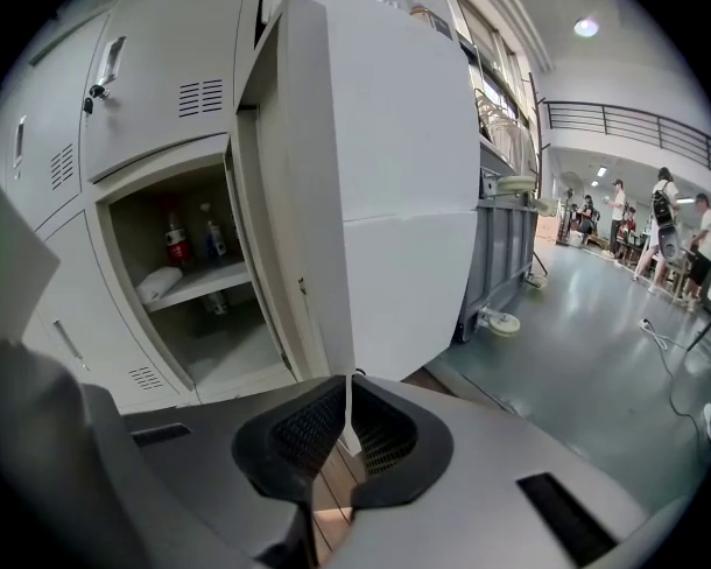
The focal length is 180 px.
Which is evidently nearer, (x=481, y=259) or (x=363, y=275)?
(x=363, y=275)

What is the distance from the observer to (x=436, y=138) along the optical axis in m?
0.285

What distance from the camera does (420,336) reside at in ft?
1.527

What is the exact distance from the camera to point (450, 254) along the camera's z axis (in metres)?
0.399

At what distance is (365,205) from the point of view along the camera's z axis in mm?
275

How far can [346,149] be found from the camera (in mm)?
232

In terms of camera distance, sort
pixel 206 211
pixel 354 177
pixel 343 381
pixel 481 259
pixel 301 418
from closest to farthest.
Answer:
pixel 301 418 → pixel 343 381 → pixel 354 177 → pixel 206 211 → pixel 481 259

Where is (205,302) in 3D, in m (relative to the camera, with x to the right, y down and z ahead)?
(-0.561, 0.066, 0.540)

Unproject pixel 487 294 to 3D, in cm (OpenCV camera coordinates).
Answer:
(57.0, 4.1, 65.4)

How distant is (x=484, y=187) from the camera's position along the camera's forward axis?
463 millimetres

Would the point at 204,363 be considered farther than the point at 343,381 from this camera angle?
Yes

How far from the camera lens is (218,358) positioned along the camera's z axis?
1.194ft

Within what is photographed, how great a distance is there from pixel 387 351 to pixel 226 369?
39.2 cm

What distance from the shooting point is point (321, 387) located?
0.285 feet

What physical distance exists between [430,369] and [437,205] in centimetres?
59.3

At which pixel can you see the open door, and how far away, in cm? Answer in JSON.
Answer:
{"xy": [389, 188], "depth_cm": 28.5}

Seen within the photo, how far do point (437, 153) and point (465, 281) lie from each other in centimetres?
36.6

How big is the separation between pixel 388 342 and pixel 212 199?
0.658 meters
